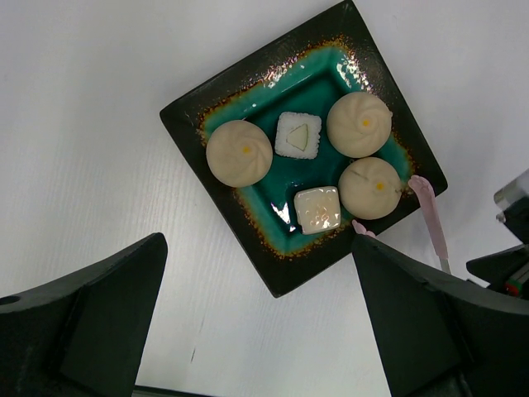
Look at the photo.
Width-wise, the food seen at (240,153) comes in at 6 centimetres.
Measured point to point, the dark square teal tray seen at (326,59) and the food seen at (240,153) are 13 centimetres apart.
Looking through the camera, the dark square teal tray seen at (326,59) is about 30 centimetres away.
